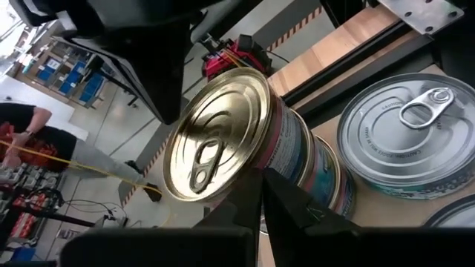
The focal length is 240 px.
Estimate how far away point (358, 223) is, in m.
0.180
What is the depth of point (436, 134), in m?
0.142
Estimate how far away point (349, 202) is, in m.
0.175
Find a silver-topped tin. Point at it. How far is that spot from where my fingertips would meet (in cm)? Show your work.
Where the fingertips would meet: pixel (261, 177), depth ≈ 11.0 cm
Silver-topped tin: pixel (419, 133), depth ≈ 14.8 cm
Ahead = object depth - fingertip depth = 14.8 - 11.0 = 3.8 cm
Right of the fingertips ≈ 10.2 cm
Down from the fingertips ≈ -2.0 cm
Distance = √(ahead² + right² + down²) = √(3.8² + 10.2² + (-2.0)²) = 11.1 cm
